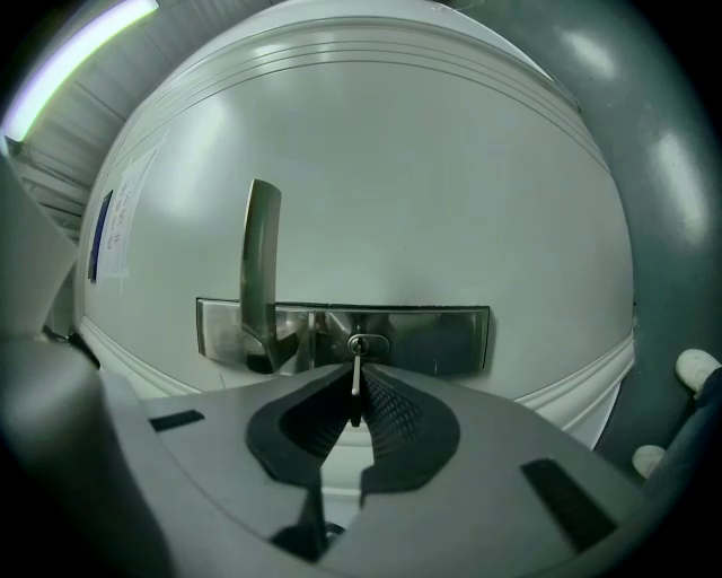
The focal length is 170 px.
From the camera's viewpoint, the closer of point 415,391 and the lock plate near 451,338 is point 415,391.
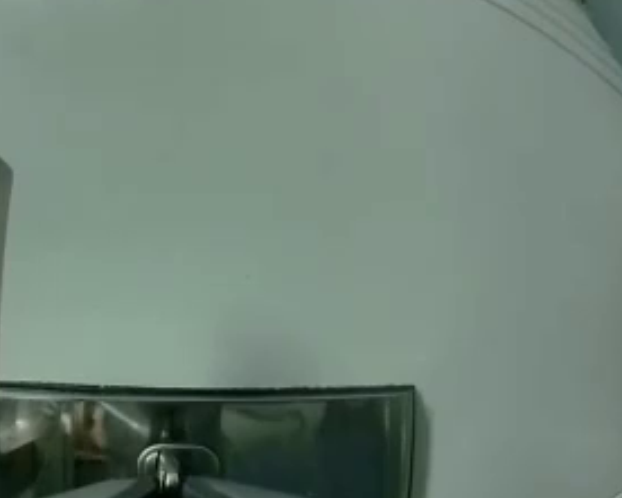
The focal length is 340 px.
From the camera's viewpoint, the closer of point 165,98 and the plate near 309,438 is the plate near 309,438.
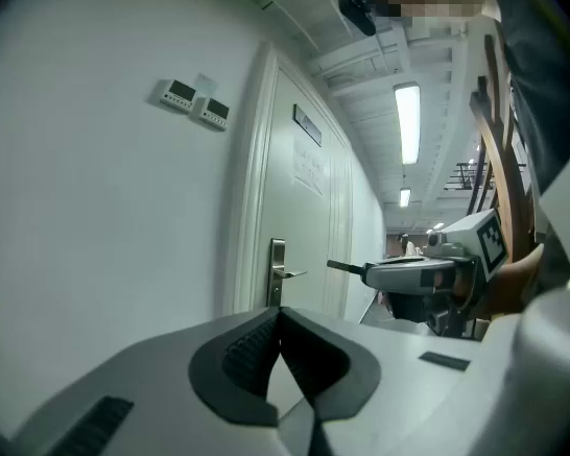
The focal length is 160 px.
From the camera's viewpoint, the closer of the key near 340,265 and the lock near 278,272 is the key.
